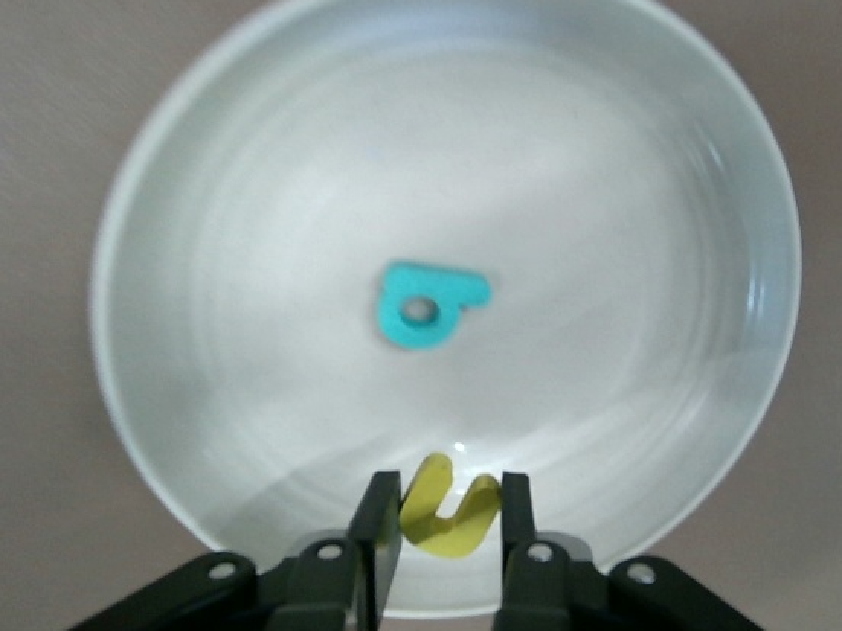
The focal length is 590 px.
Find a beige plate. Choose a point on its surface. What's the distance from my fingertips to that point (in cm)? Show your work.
Where the fingertips would meet: at (453, 509), depth ~ 16.4 cm
Beige plate: at (200, 157), depth ~ 14.4 cm
Ahead = object depth - fingertip depth = 14.4 - 16.4 = -2.0 cm
Right of the fingertips ~ -6.1 cm
Down from the fingertips ~ -9.3 cm
Distance = sqrt(ahead**2 + right**2 + down**2) = sqrt((-2.0)**2 + (-6.1)**2 + (-9.3)**2) = 11.3 cm
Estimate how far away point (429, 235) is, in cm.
17.4
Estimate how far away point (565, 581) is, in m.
0.110
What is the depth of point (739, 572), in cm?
25.2
